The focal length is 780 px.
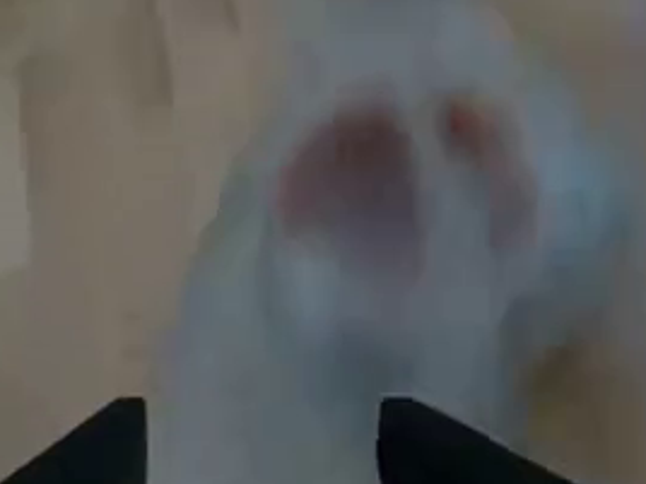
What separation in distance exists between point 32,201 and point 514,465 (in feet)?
1.13

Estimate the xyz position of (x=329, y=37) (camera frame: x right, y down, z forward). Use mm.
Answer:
(1, -107, 425)

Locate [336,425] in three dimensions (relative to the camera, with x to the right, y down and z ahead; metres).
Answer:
(0.005, 0.077, 0.331)

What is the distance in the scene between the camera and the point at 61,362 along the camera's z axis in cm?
34.4

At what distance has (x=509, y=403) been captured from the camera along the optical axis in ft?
1.10

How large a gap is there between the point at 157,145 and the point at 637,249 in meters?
0.23

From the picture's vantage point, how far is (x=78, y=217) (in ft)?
1.24

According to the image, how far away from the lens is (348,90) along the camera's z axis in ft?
1.34

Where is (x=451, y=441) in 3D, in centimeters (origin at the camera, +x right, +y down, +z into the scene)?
(1.5, 2.3, 9.3)

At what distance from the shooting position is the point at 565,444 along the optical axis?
327 millimetres

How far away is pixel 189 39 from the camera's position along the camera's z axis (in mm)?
428

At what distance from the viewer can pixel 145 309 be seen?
35.6 centimetres

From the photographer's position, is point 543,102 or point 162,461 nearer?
point 162,461

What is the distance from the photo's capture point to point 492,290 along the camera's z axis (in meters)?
0.36

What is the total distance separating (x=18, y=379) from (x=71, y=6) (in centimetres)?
22.4

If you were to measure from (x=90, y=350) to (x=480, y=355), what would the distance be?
17.2 cm

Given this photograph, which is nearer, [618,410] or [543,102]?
[618,410]

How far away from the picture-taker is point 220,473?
0.32 m

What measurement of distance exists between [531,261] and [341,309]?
0.09 m

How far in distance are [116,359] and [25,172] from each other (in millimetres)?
120
